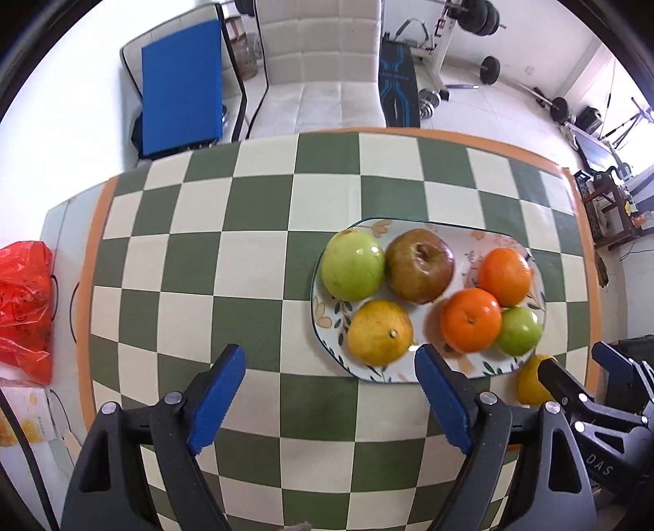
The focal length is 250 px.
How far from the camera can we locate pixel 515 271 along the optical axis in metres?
0.20

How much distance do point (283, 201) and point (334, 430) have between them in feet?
0.85

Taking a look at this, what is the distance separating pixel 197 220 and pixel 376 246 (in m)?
0.22

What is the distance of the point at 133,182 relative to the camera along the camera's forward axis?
0.961 ft

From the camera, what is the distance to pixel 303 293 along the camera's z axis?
0.26 meters

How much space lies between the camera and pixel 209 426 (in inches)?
2.88

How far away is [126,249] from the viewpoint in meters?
0.27

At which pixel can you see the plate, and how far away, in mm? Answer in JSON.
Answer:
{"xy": [470, 241], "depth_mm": 242}

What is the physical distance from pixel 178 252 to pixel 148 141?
660 millimetres

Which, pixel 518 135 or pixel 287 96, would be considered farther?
pixel 518 135

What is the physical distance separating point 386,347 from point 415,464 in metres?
0.17

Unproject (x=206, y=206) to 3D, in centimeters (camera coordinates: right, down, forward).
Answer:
(-15.3, -8.8, 27.7)

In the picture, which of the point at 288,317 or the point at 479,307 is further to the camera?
the point at 288,317

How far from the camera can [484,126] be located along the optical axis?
1174mm

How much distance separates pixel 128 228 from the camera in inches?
10.89

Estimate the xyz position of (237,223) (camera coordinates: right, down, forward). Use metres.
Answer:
(-0.106, -0.063, 0.272)

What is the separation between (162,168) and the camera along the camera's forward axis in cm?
29.4

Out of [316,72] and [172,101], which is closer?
[172,101]
